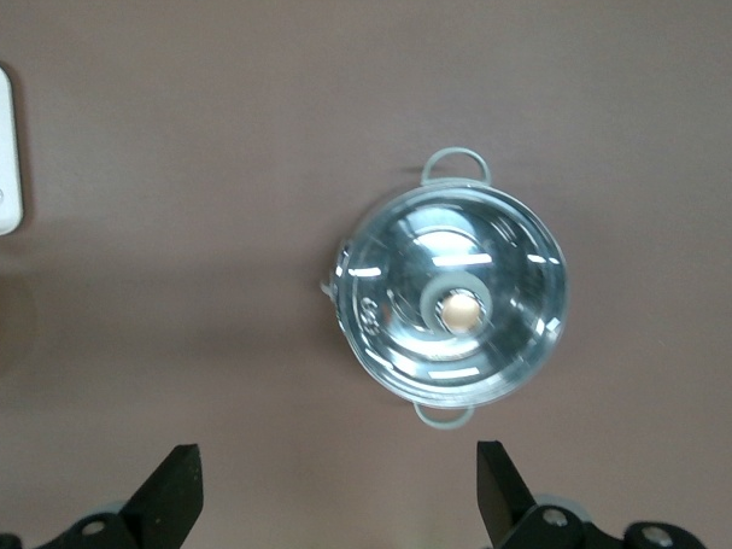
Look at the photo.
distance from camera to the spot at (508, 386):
51.9 centimeters
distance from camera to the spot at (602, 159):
58.6 centimeters
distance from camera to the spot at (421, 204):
51.5 centimeters
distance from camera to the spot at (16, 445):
67.5 centimeters
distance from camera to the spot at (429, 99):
58.1 centimeters
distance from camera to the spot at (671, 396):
63.4 centimeters
